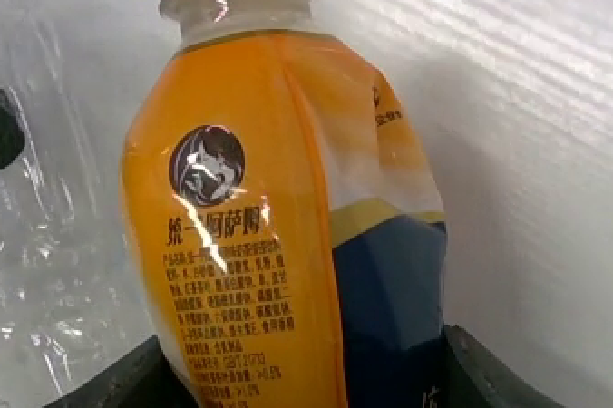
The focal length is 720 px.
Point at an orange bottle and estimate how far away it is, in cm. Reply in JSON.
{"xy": [282, 231], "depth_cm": 11.0}
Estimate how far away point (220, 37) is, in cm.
12.2
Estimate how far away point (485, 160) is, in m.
0.189
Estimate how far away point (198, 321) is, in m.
0.115
